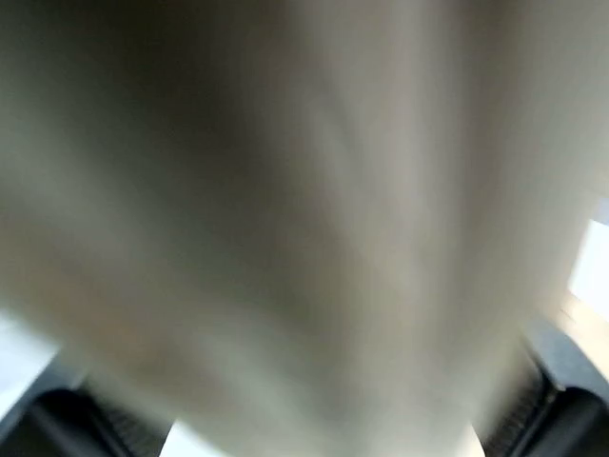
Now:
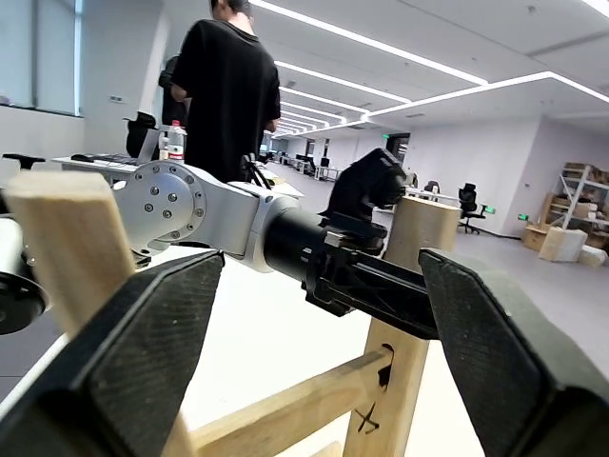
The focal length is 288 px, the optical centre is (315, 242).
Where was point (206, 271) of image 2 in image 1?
on the gripper
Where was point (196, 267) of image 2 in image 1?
on the gripper
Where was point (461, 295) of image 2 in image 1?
on the gripper
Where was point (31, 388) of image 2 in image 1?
on the gripper
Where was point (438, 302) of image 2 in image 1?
on the gripper
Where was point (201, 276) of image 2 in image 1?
on the gripper
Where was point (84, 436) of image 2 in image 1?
on the gripper
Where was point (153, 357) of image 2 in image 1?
on the gripper
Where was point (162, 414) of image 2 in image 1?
on the gripper
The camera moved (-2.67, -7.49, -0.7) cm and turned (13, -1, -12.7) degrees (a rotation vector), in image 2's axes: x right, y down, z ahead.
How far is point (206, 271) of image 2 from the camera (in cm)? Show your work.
In image 1: it moves with the camera, so can't triangulate
Depth ≈ 8.3 cm
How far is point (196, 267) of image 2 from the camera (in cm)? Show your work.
In image 1: it moves with the camera, so can't triangulate
Depth ≈ 7.7 cm
